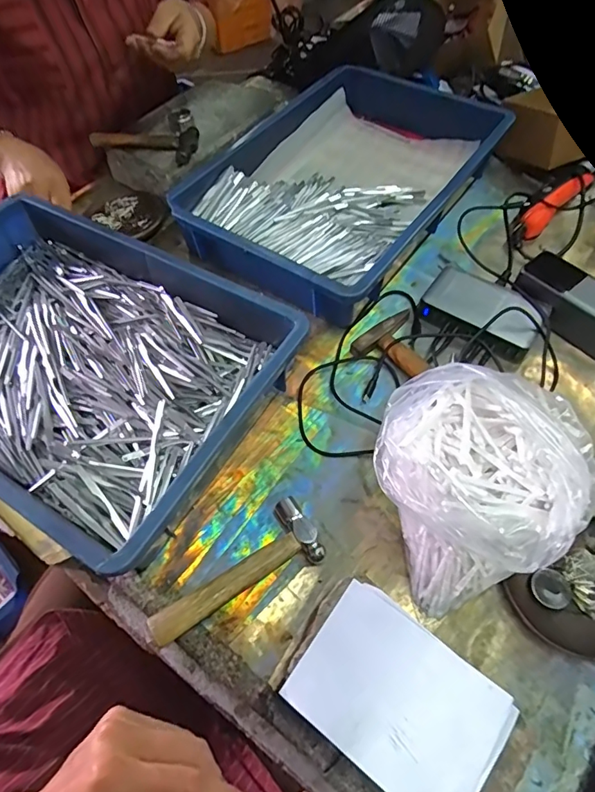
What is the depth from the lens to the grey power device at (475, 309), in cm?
53.7
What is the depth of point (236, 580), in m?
0.391
